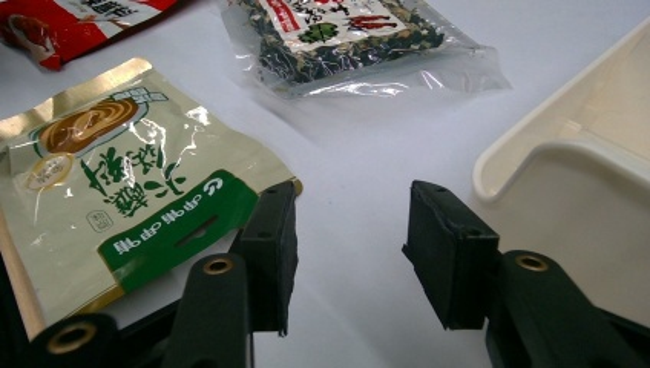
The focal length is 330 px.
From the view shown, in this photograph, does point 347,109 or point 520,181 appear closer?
point 520,181

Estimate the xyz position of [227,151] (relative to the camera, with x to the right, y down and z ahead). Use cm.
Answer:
(-6.2, -2.1, 21.1)

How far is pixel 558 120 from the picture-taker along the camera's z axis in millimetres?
172

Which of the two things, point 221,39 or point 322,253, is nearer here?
point 322,253

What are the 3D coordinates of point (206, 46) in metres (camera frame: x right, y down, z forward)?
(-0.106, -0.123, 0.298)

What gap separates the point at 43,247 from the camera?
0.167 metres

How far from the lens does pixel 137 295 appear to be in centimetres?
15.9

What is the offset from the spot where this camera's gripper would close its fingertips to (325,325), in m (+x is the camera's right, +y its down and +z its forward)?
(-0.008, 0.056, 0.033)

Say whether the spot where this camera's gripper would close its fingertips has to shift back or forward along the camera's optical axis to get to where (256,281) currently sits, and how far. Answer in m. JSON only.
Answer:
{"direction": "back", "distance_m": 0.039}

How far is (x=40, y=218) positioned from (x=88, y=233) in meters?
0.033

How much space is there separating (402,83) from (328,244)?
141mm

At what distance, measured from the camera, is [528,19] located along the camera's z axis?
29.7 cm

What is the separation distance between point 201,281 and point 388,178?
0.146 m

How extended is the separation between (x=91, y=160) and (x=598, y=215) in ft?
0.774

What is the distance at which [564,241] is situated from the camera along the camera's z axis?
0.094 m

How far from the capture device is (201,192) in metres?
0.183

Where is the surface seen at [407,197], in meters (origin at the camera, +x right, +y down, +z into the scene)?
(0.046, 0.007, 0.186)

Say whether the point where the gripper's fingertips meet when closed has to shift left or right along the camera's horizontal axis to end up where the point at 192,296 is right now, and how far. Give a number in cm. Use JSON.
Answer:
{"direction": "left", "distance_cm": 3.3}

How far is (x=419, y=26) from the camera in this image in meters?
0.273

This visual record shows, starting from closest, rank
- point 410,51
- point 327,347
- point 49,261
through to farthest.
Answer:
point 327,347
point 49,261
point 410,51

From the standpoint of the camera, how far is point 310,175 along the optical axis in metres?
0.199

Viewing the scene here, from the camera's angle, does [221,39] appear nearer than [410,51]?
No

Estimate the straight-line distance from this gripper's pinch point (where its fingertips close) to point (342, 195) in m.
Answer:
0.076

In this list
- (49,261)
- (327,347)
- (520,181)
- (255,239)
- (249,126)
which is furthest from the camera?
(249,126)

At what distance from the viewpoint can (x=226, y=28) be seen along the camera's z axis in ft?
1.016

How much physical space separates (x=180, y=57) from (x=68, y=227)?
7.00 inches

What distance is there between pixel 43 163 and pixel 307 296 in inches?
6.87
